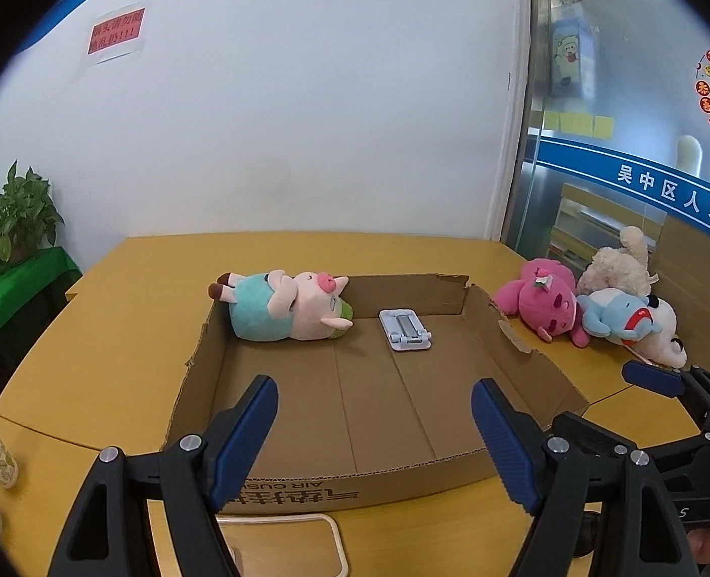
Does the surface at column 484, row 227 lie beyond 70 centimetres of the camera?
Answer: yes
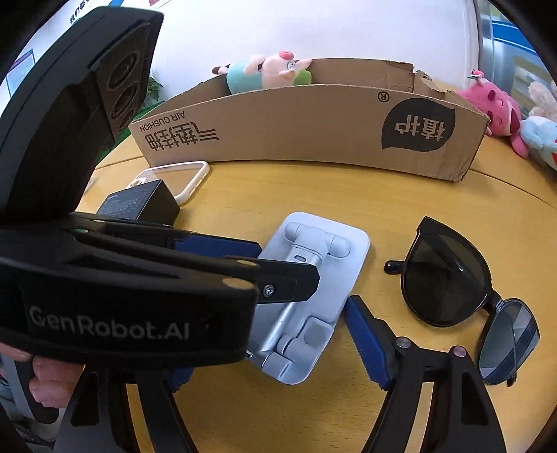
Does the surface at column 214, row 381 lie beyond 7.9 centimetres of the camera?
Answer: yes
